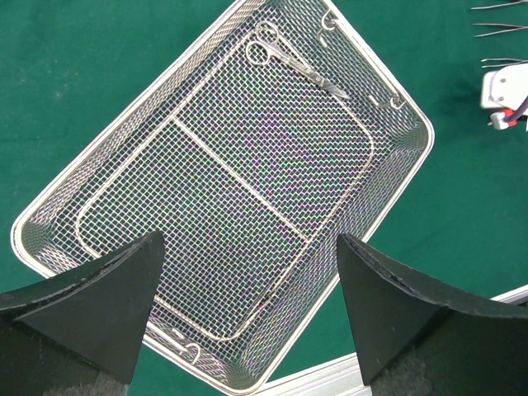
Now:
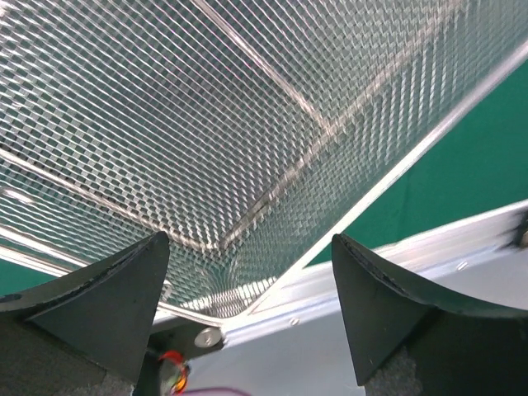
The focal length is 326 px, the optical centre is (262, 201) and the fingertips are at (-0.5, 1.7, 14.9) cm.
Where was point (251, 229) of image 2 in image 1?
[255, 322]
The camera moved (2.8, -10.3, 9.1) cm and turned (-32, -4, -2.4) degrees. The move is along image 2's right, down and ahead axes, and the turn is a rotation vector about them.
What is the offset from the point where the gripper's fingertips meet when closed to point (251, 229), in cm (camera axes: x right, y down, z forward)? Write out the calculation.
Same point in image 1: (255, 322)
Lens distortion: small
With the camera's turn undone = (255, 322) rotated by (32, 4, 2.4) degrees = (277, 134)
Disparity in y = 134 - 229 = -95 px
Pixels from centre = 134 - 201 = -67 px
Depth = (focal length · move down - pixels from centre · move ahead) / disparity = (326 · (-10.3) - (-67) · 9.1) / (-95) = (-3357.8 - (-609.7)) / (-95) = -2748.1 / (-95) = 28.9 cm
Right of the camera = (x - centre x) · depth / focal length = (251 - 262) · 28.9 / 326 = -1.0 cm
Down from the camera = (y - centre y) · depth / focal length = (229 - 201) · 28.9 / 326 = 2.5 cm
From the fingertips = (right, down, depth) - fingertips = (-1.0, 2.5, 28.9) - (-0.5, 1.7, 14.9) = (-0.5, 0.8, 14.0) cm
Between the fingers? no
